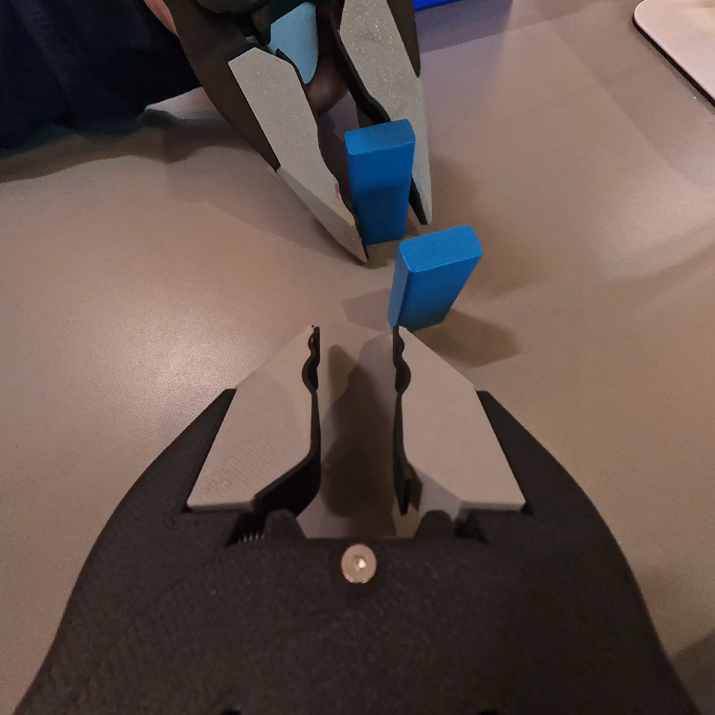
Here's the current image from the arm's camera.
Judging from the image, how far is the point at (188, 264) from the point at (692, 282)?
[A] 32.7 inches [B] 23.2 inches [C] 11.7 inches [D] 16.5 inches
C
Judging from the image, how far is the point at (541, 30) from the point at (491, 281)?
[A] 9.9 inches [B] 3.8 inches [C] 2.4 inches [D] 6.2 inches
A
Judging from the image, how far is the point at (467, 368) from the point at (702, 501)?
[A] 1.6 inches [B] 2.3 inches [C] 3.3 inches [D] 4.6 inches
D
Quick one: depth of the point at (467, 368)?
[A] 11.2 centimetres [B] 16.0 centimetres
B
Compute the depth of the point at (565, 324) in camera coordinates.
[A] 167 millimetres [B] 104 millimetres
A
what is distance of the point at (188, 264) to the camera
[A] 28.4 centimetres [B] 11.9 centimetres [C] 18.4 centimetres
C
